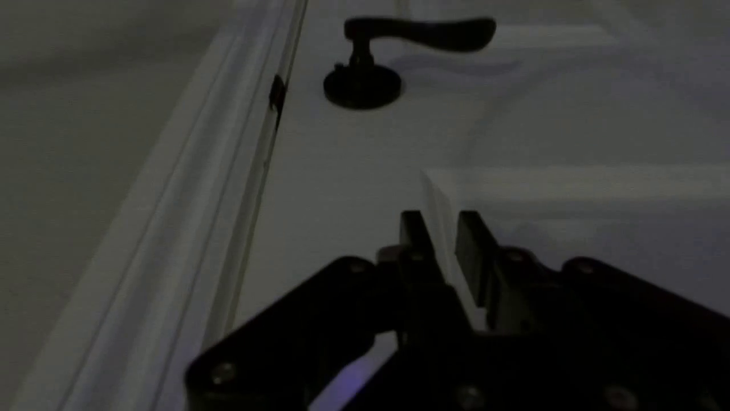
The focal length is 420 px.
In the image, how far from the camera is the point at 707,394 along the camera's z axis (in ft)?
0.297
